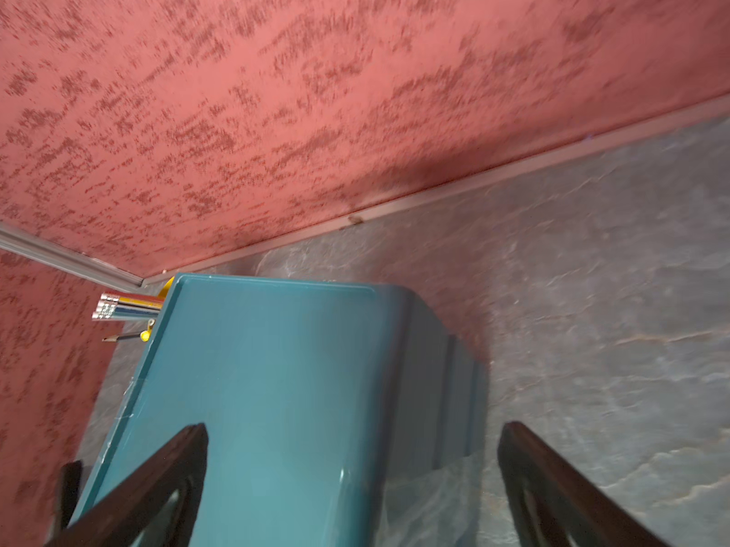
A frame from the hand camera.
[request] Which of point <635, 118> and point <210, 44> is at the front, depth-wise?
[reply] point <210, 44>
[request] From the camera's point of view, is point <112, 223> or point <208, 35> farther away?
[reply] point <112, 223>
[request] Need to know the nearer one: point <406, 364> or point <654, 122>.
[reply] point <406, 364>
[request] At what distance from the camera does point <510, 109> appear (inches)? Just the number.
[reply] 13.5
